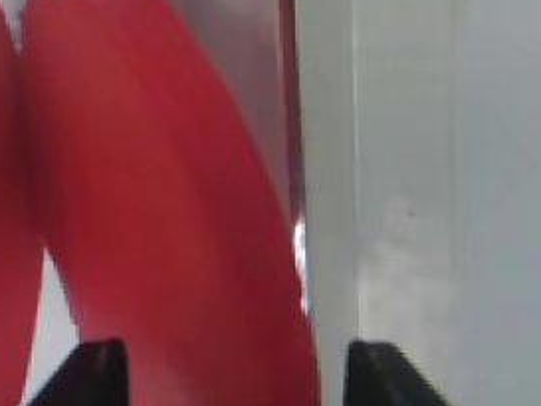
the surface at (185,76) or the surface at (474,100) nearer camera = surface at (185,76)
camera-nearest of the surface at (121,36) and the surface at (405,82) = surface at (121,36)
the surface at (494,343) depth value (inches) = 7.4
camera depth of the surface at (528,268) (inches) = 7.0
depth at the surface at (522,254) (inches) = 7.0
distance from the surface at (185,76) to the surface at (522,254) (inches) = 3.6
